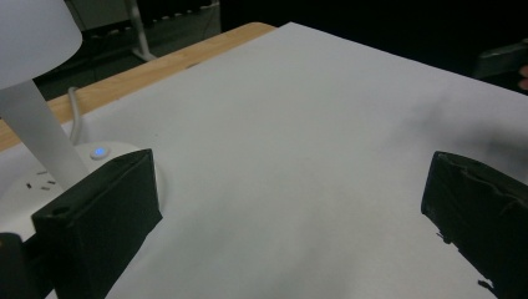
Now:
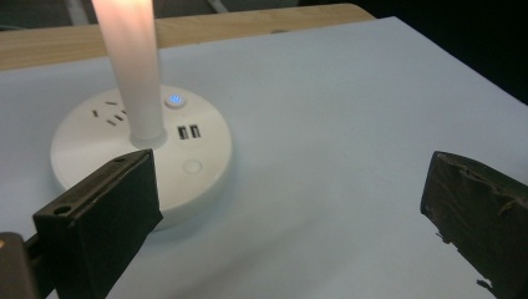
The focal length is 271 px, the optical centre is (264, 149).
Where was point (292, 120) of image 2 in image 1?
[213, 136]
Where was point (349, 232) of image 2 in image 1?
[279, 208]
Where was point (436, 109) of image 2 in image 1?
[338, 87]
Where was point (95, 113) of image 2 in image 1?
[29, 186]
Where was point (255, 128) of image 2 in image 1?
[183, 153]
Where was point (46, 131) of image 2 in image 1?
out of view
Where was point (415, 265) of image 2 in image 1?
[338, 216]
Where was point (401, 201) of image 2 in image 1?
[319, 169]
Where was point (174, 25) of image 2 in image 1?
[95, 90]
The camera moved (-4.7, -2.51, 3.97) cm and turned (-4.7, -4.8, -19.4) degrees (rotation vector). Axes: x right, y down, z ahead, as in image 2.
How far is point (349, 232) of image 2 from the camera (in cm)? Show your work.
Same point in image 1: (279, 208)
Lens distortion: small
Without the rotation = (279, 208) rotated by (4.7, 4.8, 19.4) degrees = (284, 191)
Disparity in x = 284 − 349 = -65 px
Pixels from centre = 284 − 264 = 20 px
Depth = (focal length × move right − pixels from centre × move ahead) / disparity = (271 × (-4.7) − 20 × 3.97) / (-65) = (-1273.7 − 79.4) / (-65) = -1353.1 / (-65) = 20.8 cm
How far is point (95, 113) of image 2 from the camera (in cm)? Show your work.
Same point in image 1: (29, 186)
Lens distortion: small
Without the rotation = (29, 186) rotated by (4.7, 4.8, 19.4) degrees = (70, 91)
Disparity in x = 70 − 95 = -25 px
Pixels from centre = 70 − 264 = -194 px
Depth = (focal length × move right − pixels from centre × move ahead) / disparity = (271 × (-4.7) − (-194) × 3.97) / (-25) = (-1273.7 − (-770.18)) / (-25) = -503.52 / (-25) = 20.1 cm
